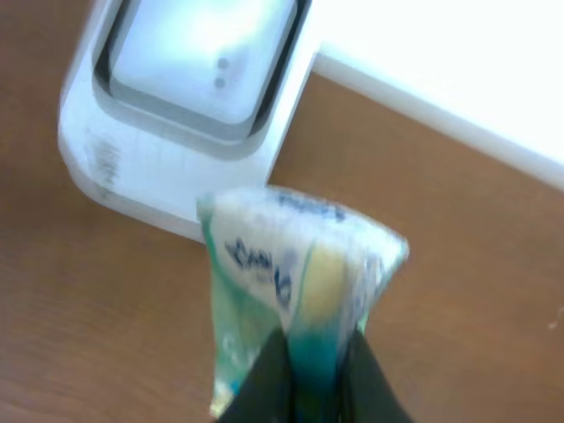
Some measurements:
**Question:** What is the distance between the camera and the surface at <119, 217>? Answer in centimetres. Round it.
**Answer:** 20

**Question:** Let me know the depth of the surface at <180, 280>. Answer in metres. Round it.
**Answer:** 0.20

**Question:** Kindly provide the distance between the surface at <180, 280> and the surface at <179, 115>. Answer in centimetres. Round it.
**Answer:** 9

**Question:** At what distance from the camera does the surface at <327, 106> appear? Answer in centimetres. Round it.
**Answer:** 24

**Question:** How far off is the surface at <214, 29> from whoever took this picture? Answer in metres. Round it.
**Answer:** 0.16

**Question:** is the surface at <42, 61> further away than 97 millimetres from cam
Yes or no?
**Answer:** yes

